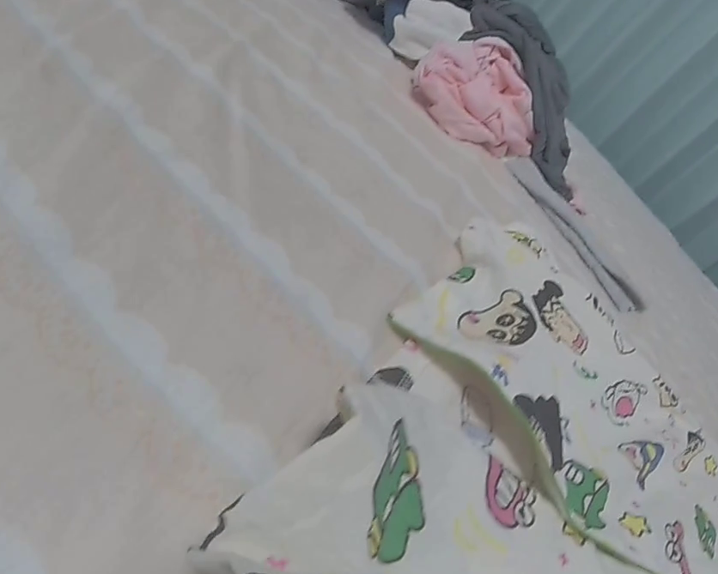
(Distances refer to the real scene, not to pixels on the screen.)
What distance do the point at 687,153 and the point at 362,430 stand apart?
1.65m

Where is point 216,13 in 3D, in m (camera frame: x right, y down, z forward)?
(-0.126, -0.248, 0.374)

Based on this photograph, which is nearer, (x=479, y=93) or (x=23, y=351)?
(x=23, y=351)

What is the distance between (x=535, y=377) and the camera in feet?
0.79

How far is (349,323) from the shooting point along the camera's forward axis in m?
0.21

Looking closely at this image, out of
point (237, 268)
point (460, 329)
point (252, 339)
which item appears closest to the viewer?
point (252, 339)

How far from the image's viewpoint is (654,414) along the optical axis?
311 mm

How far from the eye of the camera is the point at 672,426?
0.31 m

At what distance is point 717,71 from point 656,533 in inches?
61.31

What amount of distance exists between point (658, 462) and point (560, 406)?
11.3cm

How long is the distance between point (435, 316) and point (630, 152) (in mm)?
1514

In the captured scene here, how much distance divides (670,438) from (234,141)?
15.18 inches

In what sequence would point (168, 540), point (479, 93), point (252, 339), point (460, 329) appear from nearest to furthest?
point (168, 540) → point (252, 339) → point (460, 329) → point (479, 93)

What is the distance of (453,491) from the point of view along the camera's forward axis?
16.8 cm

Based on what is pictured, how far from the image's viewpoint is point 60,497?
0.349 feet

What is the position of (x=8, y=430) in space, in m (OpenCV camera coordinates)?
(-0.107, 0.037, 0.110)

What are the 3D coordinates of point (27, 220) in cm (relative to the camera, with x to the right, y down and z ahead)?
(-12.9, -3.2, 15.6)

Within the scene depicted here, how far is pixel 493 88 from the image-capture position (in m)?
0.48

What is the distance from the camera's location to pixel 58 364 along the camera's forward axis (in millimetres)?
130

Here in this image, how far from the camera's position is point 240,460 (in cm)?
14.1

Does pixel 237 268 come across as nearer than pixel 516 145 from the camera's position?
Yes

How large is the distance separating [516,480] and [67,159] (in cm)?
25.8

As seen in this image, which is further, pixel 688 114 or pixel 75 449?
pixel 688 114
